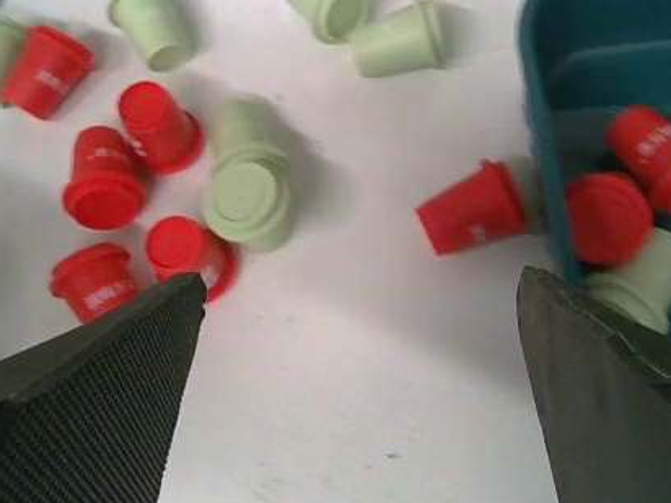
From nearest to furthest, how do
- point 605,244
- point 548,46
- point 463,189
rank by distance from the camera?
point 605,244 < point 463,189 < point 548,46

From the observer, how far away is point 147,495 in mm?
118

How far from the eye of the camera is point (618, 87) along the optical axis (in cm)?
30.3

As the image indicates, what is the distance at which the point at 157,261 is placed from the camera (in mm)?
263

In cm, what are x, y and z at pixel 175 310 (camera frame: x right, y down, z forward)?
(-3.3, 1.2, 13.3)

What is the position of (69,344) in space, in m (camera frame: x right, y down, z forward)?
(-0.041, 0.014, 0.102)

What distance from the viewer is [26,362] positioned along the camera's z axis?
0.095m

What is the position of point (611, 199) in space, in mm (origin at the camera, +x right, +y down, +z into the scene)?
(107, -20, 242)

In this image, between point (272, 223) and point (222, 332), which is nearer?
point (272, 223)

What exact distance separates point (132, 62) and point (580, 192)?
24.3 cm

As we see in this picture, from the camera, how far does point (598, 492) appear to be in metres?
0.101

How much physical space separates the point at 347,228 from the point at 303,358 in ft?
0.207

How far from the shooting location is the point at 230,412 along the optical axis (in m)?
0.279

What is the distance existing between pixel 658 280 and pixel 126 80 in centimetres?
27.8

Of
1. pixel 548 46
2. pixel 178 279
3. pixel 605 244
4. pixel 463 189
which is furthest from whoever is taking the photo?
pixel 548 46

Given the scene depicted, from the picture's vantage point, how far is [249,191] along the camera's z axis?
0.268m

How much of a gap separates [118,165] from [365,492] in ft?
0.592

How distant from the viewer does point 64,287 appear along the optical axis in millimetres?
277

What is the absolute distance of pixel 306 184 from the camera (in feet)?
1.017

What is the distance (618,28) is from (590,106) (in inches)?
1.57

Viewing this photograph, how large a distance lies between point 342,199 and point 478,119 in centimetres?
7.8

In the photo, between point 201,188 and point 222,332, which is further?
point 201,188

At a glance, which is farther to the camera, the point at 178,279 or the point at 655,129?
the point at 655,129
